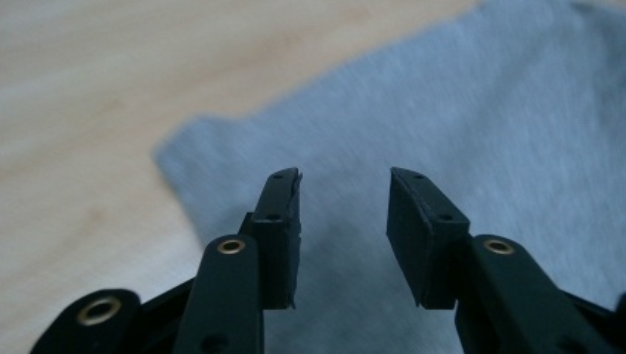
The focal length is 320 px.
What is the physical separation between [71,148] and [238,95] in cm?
8.8

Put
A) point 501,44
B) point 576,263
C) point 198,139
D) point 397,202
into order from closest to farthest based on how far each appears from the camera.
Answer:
point 397,202
point 576,263
point 198,139
point 501,44

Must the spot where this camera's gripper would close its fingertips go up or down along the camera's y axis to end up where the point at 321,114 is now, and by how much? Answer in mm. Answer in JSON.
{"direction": "up", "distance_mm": 41}

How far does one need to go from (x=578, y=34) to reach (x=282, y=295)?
236mm

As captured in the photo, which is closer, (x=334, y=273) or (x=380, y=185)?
(x=334, y=273)

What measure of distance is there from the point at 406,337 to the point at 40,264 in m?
0.147

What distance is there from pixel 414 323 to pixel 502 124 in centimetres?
10.8

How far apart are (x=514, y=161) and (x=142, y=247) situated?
0.547ft

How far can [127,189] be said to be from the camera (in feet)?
0.483

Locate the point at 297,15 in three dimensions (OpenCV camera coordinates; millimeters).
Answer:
(-10, -108, 213)

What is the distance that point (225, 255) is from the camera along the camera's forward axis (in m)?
0.067

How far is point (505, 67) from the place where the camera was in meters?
0.183

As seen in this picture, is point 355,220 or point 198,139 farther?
point 198,139

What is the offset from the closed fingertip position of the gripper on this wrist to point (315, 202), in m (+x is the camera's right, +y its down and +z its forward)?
(-0.009, 0.004, 0.028)

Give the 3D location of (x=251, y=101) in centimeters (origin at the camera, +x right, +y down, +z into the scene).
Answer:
(-3.3, -4.2, 17.4)

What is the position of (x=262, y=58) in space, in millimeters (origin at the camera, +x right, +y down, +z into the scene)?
(-31, -72, 192)

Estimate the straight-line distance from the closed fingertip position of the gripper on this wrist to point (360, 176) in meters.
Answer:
0.038

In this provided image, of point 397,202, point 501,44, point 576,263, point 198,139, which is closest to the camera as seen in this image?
point 397,202

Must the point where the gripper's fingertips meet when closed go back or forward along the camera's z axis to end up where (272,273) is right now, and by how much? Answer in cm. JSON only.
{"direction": "back", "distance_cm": 3.6}

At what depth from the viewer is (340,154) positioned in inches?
6.10

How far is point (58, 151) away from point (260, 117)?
0.102 meters

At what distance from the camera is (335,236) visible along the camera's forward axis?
0.132 metres

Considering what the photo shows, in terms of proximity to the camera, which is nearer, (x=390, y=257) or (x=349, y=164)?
(x=390, y=257)

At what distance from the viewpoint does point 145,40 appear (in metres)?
0.202

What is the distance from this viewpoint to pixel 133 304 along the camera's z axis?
5.8cm

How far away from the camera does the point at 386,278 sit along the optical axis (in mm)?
122

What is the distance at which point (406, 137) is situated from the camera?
0.524ft
